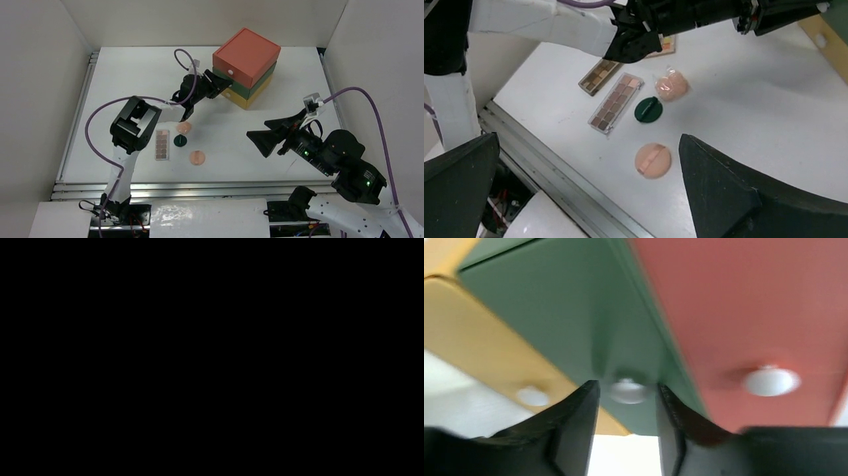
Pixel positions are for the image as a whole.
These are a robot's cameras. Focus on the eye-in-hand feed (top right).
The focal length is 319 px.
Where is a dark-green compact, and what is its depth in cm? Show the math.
Pixel: (647, 109)
Endpoints: (638, 121), (659, 100)
Size in pixels = √((659 − 638)² + (121 − 100)²) = 30 px
Physical size ≈ 5.3 cm
Distance from the camera = focal length × physical size ÷ size in pixels = 319 × 5.3 ÷ 30 = 56.4 cm
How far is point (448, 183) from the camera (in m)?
0.102
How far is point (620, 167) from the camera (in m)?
0.547
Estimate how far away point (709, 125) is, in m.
0.509
